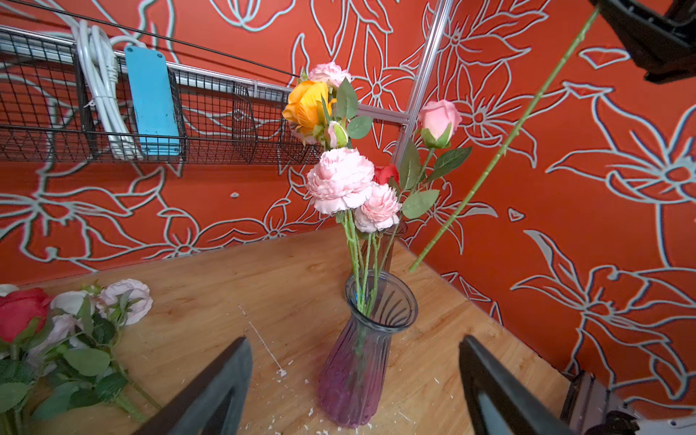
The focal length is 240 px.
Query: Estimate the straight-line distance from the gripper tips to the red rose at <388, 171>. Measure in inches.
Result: 12.4
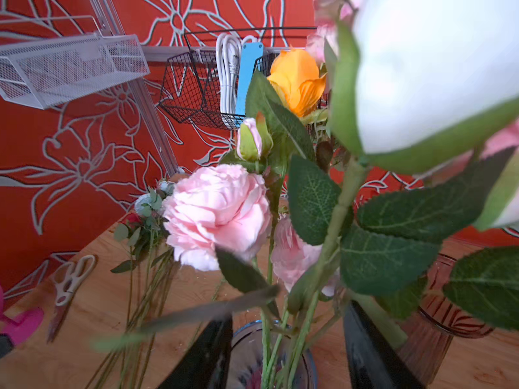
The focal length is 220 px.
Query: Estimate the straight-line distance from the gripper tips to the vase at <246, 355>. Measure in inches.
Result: 7.3
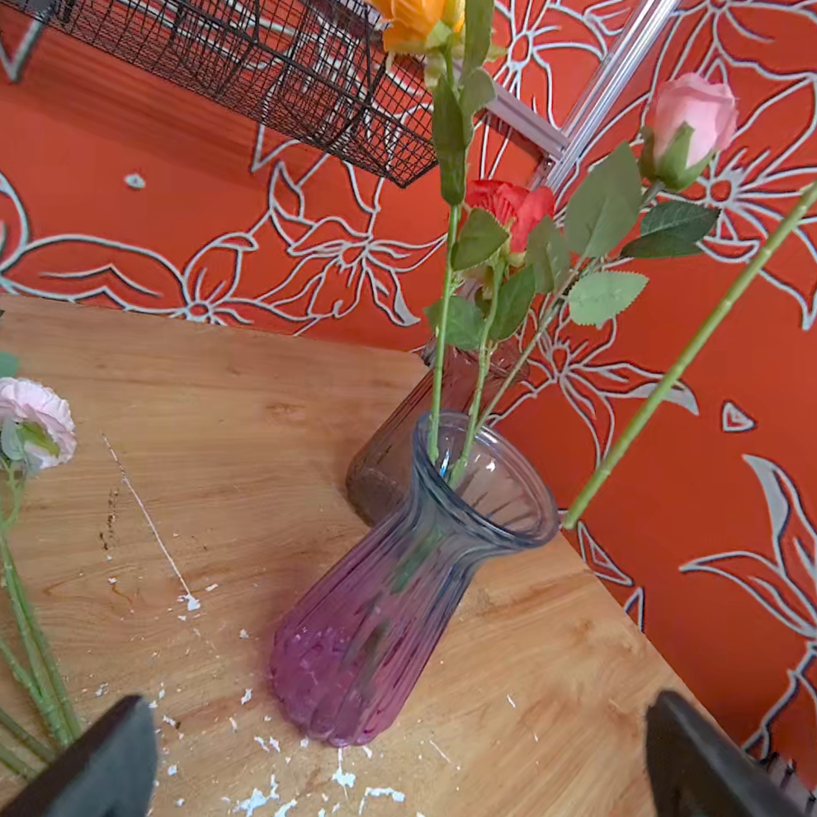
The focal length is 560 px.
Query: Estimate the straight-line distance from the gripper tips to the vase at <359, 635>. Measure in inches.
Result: 10.6
